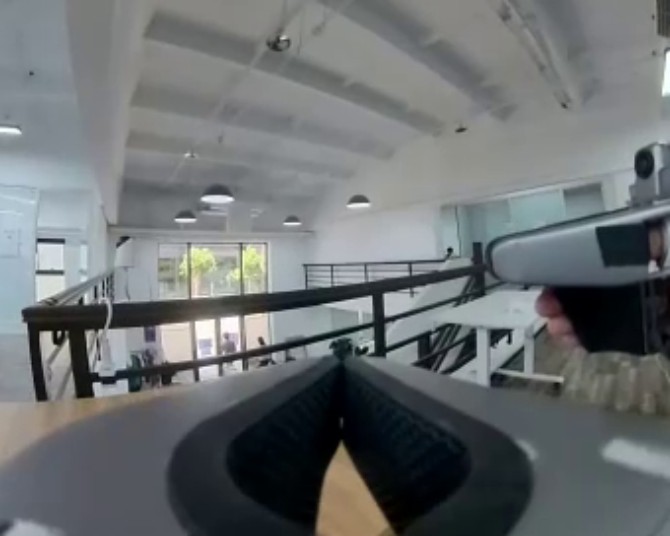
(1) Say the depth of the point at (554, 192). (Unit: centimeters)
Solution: 495.2
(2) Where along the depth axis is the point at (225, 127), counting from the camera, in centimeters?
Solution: 430.1
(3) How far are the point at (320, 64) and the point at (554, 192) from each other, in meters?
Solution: 5.046
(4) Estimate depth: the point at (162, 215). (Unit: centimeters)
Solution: 598.1
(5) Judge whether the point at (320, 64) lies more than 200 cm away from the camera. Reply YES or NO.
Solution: YES
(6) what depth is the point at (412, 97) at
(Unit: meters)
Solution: 4.059
